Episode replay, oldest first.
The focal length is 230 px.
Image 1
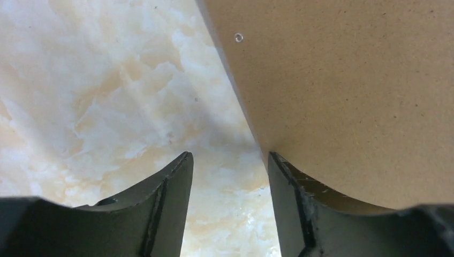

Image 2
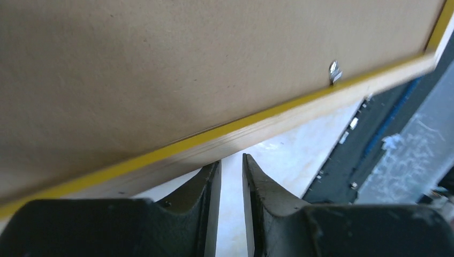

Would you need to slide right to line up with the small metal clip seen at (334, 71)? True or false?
True
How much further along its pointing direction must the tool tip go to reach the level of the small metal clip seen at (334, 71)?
60 mm
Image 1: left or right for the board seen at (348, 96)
Right
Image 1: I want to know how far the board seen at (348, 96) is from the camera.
141 mm
